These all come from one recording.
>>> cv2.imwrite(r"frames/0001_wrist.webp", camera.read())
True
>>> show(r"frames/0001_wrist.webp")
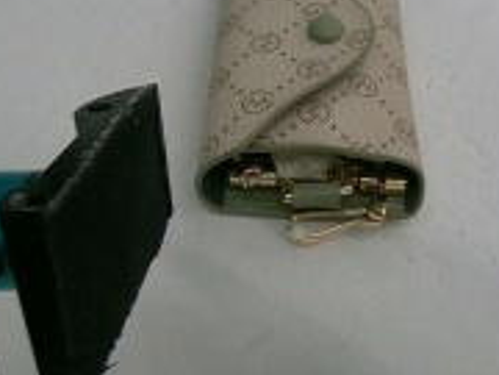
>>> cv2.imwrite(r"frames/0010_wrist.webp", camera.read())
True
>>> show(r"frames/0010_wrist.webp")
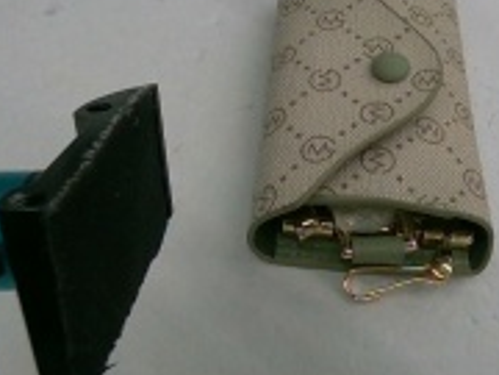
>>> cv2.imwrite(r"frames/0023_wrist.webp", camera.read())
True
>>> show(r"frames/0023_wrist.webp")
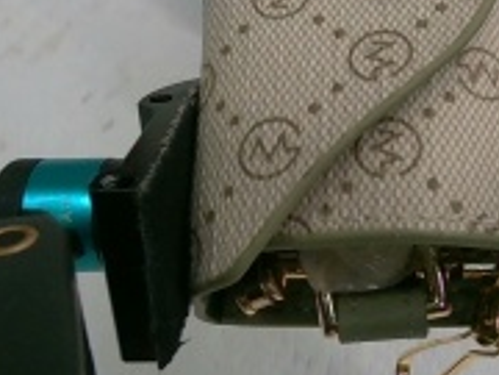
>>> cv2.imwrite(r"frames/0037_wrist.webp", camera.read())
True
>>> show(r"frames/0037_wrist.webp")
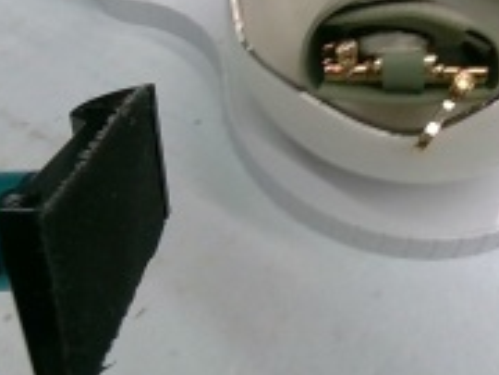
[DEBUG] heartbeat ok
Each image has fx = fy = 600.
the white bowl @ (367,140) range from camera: 18.4 centimetres
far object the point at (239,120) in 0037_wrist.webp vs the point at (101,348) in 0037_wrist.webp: the point at (239,120) in 0037_wrist.webp
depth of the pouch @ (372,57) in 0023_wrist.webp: 9.2 centimetres
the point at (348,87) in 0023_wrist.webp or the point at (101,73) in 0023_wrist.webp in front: the point at (348,87) in 0023_wrist.webp
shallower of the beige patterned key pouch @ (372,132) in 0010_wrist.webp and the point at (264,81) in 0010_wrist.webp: the beige patterned key pouch @ (372,132) in 0010_wrist.webp
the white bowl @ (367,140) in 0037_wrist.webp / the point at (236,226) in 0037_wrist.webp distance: 7.3 centimetres
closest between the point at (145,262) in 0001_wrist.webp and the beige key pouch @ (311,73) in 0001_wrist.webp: the point at (145,262) in 0001_wrist.webp
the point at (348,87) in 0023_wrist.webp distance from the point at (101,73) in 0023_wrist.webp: 14.9 centimetres
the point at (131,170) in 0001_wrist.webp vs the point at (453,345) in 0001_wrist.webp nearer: the point at (131,170) in 0001_wrist.webp
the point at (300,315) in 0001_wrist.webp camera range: 14.9 centimetres
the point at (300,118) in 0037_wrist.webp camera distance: 19.6 centimetres
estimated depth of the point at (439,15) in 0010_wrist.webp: 18.3 centimetres
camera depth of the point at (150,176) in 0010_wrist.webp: 10.5 centimetres
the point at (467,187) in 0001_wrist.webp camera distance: 17.5 centimetres
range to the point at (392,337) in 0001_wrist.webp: 14.6 centimetres
